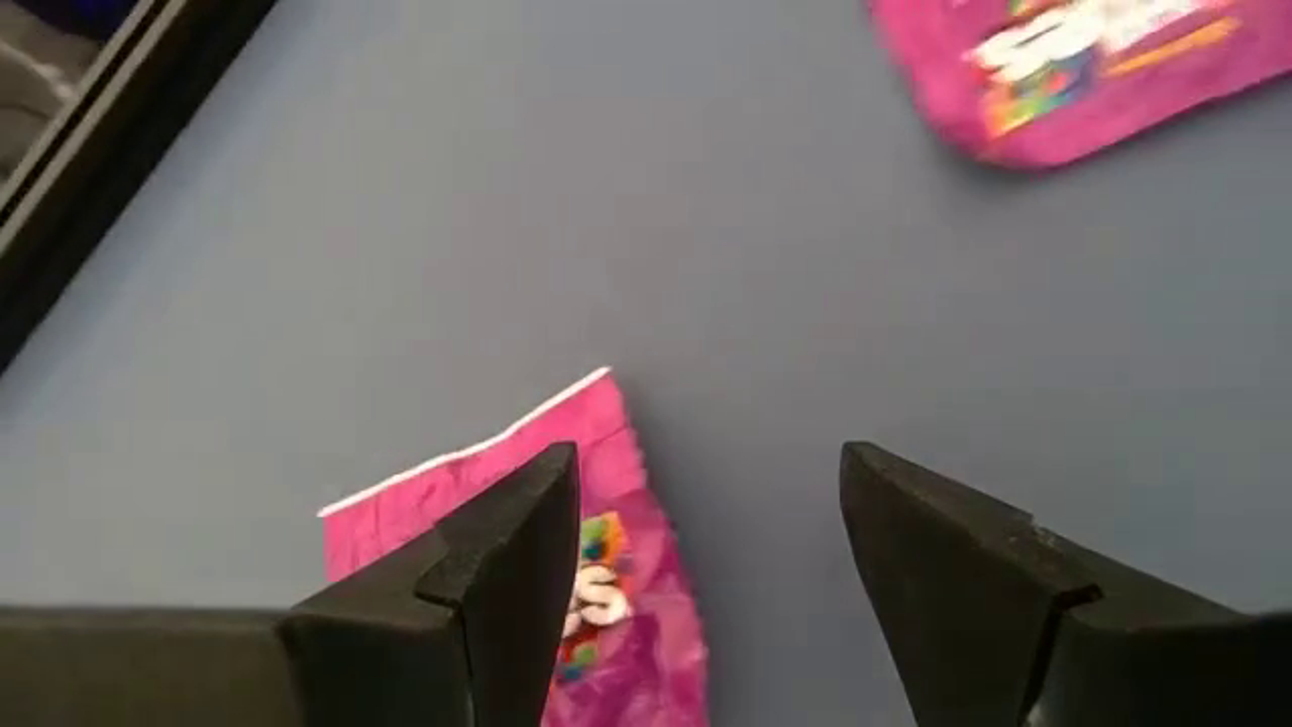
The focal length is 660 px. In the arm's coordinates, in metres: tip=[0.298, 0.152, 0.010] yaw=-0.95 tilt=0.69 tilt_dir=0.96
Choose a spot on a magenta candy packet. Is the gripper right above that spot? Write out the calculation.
Magenta candy packet: at (634, 655)
Where the gripper would land: (727, 494)
Offset right in the picture ≈ -0.017 m
Offset up in the picture ≈ -0.029 m
Picture right, in the arm's axes = (cos(yaw), sin(yaw)) = (cos(-0.95), sin(-0.95)) = (0.582, -0.813)
Picture up, in the arm's axes = (-sin(yaw), cos(yaw)) = (0.813, 0.582)
Move = offset right × picture right + offset up × picture up = -0.017 × (0.582, -0.813) + (-0.029) × (0.813, 0.582) = (-0.033, -0.003) m
Goal = tip + move = (0.298, 0.152) + (-0.033, -0.003) = (0.265, 0.149) m
Length of the move = √((-0.033)² + (-0.003)²) = 0.033 m
Lined up (within 0.02 m)? 0.033 ≥ 0.02, so no
